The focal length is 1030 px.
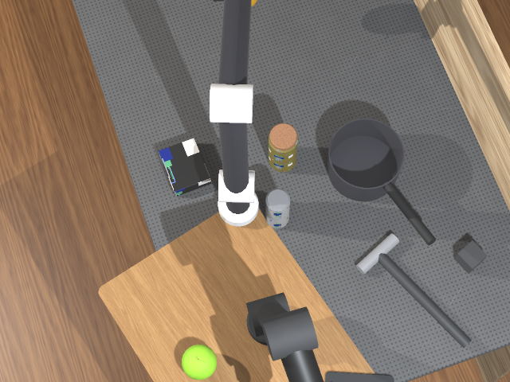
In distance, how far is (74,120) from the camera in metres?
3.381

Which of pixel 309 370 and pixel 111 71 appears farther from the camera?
pixel 111 71

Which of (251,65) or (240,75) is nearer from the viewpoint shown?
(240,75)

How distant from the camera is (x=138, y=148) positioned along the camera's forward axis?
242.3 cm

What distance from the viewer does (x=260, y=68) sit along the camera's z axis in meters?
2.488

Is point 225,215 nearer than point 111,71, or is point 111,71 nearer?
point 225,215

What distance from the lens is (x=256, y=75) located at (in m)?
2.482

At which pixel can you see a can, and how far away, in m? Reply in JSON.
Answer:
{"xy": [277, 208], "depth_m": 2.230}

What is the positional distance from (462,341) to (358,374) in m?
0.237

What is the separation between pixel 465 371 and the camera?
10.169ft

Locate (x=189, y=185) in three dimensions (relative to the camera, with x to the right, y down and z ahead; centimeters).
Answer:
(-15.0, -1.4, 235.5)

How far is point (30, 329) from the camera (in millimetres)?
3156

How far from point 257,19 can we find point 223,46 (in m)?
0.613

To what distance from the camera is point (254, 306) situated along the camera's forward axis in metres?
2.170

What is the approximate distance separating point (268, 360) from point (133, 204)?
1.154 meters

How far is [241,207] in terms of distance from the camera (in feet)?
7.508

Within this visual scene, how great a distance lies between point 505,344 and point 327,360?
39.3 cm

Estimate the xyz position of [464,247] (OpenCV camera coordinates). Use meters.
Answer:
(0.463, 0.126, 2.287)

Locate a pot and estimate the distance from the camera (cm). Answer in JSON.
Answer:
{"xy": [370, 166], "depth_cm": 239.8}
